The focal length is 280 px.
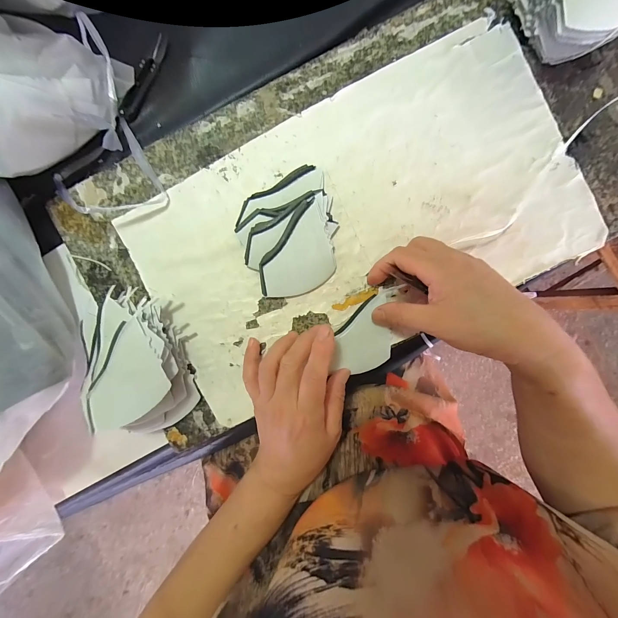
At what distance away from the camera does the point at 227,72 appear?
31.2cm

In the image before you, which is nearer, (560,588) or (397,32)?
(560,588)

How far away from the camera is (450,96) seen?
282 mm

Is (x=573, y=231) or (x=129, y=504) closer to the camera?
(x=573, y=231)

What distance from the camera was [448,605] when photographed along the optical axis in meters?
0.172

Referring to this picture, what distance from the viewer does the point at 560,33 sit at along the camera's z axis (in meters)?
0.242

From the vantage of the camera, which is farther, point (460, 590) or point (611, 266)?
point (611, 266)

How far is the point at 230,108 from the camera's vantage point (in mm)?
286

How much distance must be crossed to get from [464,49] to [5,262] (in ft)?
1.623

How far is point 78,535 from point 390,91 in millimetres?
1641

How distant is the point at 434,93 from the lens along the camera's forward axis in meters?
0.283

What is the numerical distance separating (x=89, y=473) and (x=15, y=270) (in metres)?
0.244

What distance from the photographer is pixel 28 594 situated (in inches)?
43.28

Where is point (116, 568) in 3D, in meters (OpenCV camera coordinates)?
(-0.746, 1.003, 1.091)

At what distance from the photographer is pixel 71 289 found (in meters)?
0.326

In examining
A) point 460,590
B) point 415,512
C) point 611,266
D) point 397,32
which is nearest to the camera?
point 460,590

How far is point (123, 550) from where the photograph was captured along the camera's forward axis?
108.4cm

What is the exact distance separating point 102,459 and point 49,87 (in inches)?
15.14

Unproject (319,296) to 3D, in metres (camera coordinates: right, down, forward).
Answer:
(0.011, -0.013, 0.292)

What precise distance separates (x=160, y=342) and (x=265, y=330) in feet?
0.322

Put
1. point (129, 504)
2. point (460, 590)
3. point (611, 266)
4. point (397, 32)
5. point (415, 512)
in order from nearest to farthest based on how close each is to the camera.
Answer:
point (460, 590) < point (415, 512) < point (397, 32) < point (611, 266) < point (129, 504)

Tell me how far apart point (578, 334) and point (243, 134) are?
1307 mm

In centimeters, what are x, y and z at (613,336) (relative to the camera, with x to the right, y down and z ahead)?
(112.3, 10.3, 104.0)
